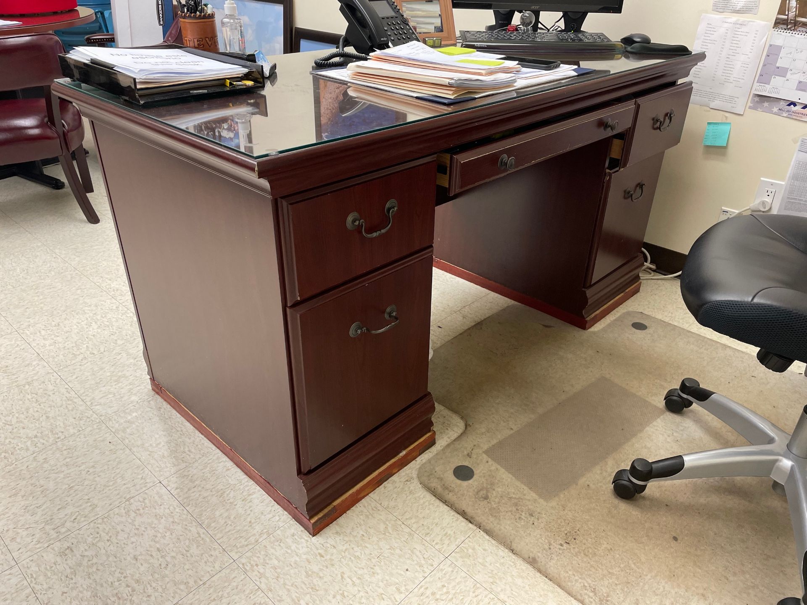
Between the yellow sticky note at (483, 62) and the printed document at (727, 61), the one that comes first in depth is the yellow sticky note.
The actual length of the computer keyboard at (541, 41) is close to 0.42 m.
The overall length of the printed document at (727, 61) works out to 0.26 m.
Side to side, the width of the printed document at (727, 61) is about 0.18 m.
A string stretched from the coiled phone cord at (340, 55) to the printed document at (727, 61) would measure 1.12 m.
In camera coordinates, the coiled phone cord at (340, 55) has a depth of 1.86 m.
